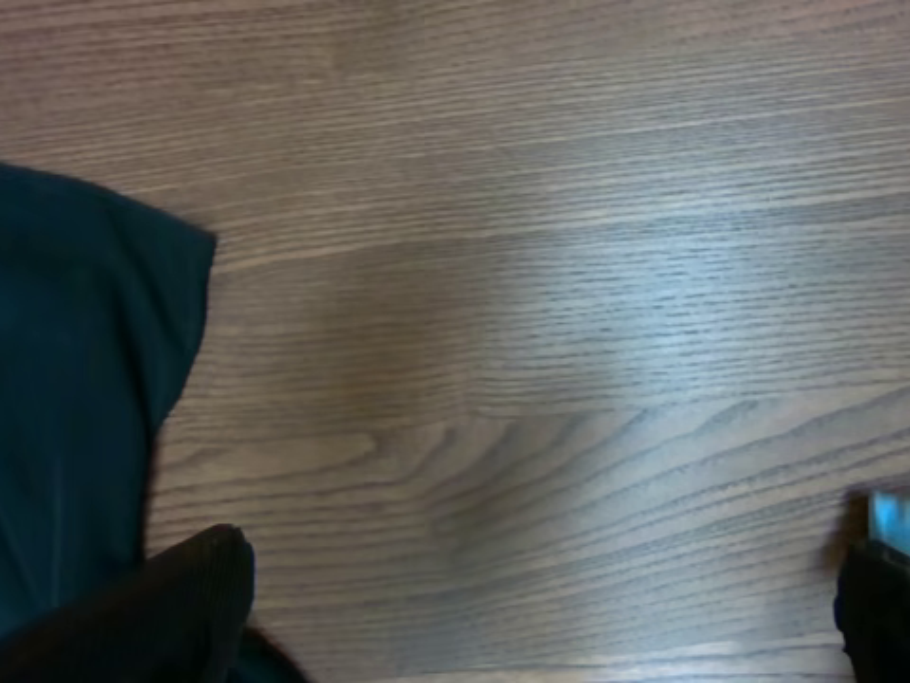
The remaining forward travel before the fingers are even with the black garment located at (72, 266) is 19.8 cm.
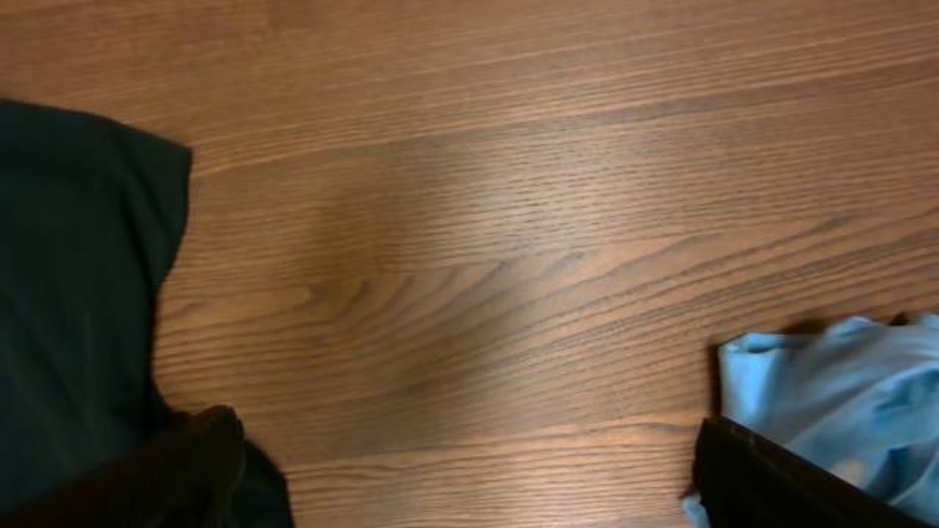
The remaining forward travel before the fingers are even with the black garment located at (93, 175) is 23.1 cm.
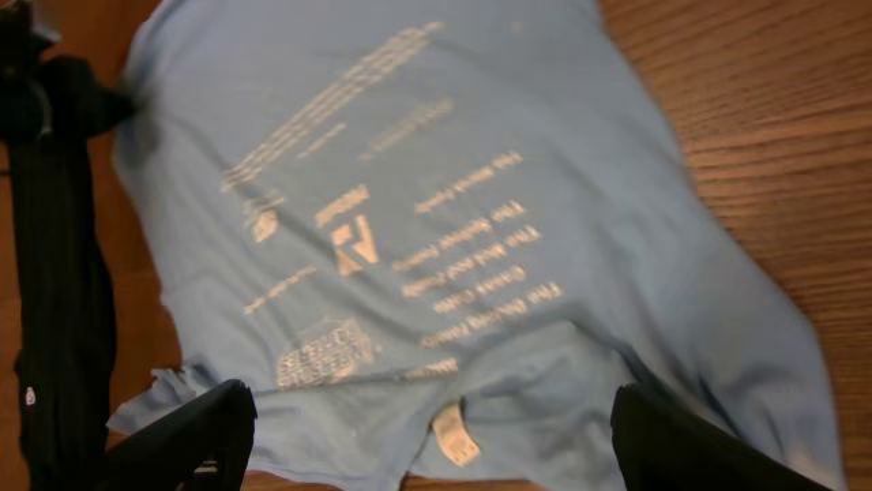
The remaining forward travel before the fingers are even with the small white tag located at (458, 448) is 15.0 cm.
